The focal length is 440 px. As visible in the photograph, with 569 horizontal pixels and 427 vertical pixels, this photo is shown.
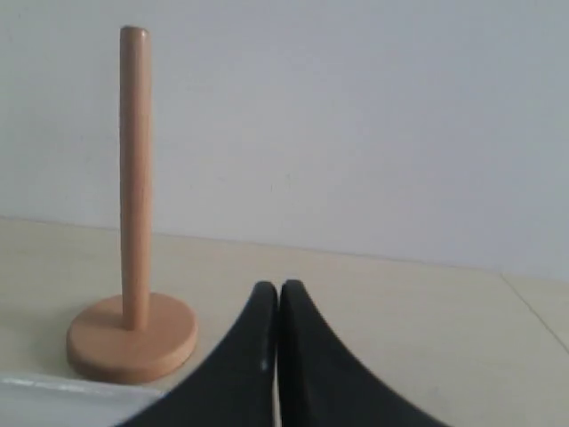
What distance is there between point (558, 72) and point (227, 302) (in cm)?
54.4

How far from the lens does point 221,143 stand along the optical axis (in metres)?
0.652

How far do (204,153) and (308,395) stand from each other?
610 mm

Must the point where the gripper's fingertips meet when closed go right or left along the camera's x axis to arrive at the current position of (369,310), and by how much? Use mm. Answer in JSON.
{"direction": "right", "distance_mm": 112}

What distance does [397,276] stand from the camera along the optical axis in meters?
0.668

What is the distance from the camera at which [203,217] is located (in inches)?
27.24

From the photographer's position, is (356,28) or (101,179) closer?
(356,28)

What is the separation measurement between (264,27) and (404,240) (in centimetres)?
38.3

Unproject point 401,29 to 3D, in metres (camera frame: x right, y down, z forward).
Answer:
(0.159, -0.224, 0.595)

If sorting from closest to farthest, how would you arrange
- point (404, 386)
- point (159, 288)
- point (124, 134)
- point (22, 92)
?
point (124, 134) → point (404, 386) → point (159, 288) → point (22, 92)

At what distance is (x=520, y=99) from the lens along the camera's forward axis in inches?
24.40

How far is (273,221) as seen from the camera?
2.267 ft

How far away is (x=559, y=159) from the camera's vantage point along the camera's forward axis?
2.120 ft

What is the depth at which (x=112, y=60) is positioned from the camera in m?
0.620

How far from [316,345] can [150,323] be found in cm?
42.2

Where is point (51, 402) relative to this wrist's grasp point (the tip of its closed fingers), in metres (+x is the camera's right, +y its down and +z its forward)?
(-0.196, 0.143, 0.254)

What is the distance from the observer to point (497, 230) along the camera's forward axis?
684 mm

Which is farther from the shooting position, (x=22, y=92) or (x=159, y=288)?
(x=22, y=92)

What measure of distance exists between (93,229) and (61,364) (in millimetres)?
320

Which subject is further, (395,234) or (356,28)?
(395,234)

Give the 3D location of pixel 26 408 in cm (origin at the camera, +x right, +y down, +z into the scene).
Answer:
(-21.4, 17.7, 36.7)

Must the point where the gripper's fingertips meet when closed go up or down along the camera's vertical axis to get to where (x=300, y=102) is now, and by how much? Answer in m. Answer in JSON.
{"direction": "up", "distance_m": 0.166}

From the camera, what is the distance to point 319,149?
2.137ft

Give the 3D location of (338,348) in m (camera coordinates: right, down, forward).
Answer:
(0.010, 0.029, 0.084)

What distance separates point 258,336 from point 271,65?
22.36 inches

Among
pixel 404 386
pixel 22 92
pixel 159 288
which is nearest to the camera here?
pixel 404 386

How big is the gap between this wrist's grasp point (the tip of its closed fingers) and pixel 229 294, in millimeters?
463
